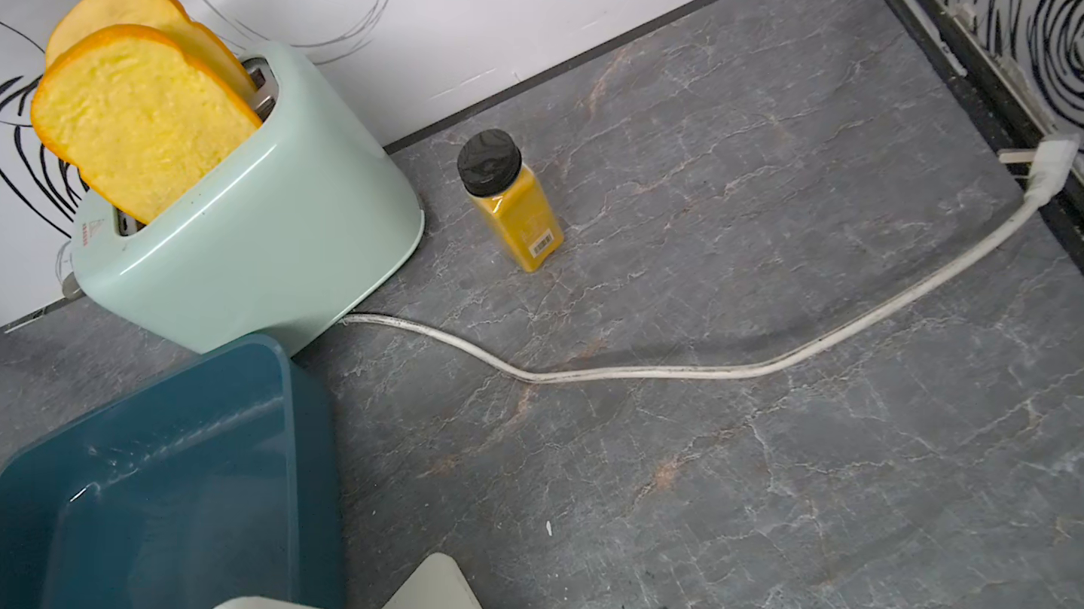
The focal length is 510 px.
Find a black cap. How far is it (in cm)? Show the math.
Position in the image: (489, 159)
Edge pixels: (460, 177), (517, 148)
Size in pixels = √((517 - 460)² + (177 - 148)²) = 64 px
True size ≈ 4.2 cm
Distance from the camera = focal length × true size / size in pixels = 510 × 4.2 / 64 = 33.5 cm
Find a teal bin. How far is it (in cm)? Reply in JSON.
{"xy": [168, 508], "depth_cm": 46.5}
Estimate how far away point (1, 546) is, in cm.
45.6
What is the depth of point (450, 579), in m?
0.348
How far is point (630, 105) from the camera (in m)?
0.444
